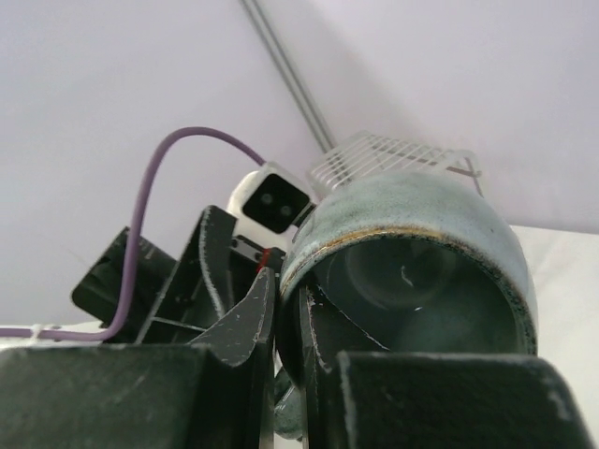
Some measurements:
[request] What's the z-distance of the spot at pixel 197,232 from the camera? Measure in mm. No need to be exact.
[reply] 228 mm
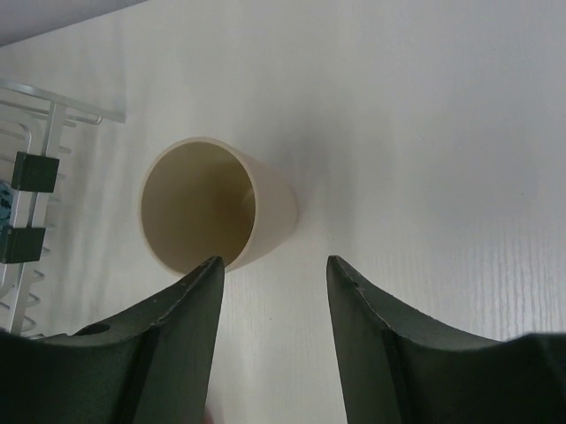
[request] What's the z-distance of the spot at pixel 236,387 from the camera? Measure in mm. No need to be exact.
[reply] 293 mm
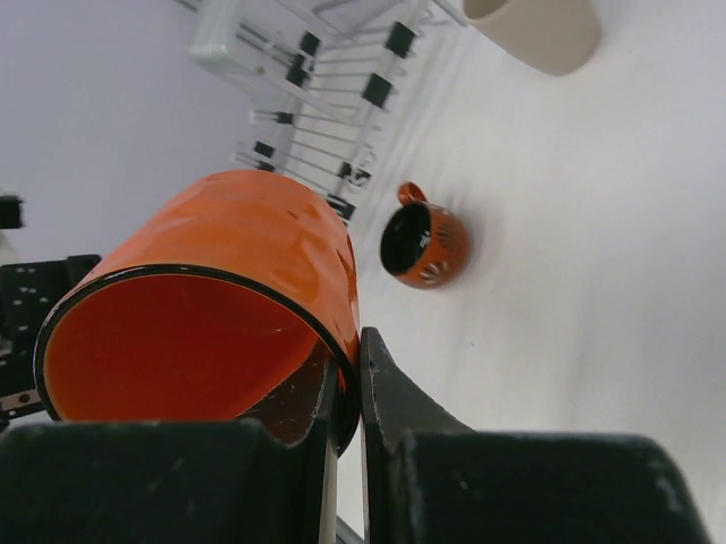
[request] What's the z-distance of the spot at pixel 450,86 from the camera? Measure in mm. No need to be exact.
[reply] 523 mm
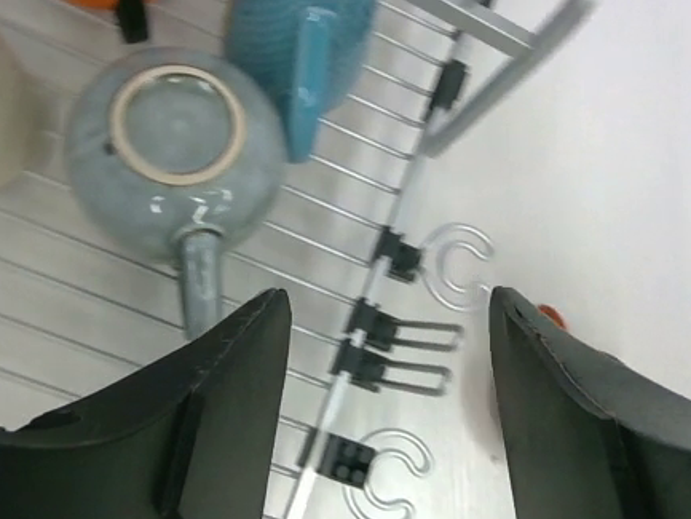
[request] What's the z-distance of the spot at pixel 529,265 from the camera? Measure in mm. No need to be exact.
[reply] 426 mm
